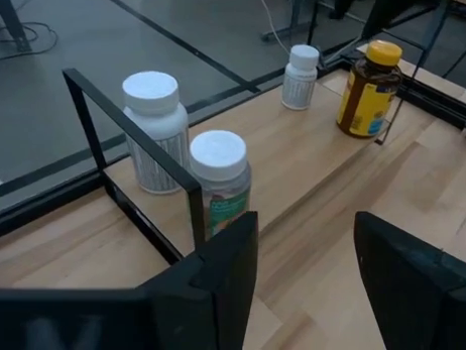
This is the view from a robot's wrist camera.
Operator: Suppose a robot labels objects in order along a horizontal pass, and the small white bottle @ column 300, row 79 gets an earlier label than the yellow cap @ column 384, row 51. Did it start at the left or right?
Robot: left
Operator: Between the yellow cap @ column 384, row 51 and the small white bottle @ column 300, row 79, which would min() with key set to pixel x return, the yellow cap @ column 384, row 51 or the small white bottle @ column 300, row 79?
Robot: the small white bottle
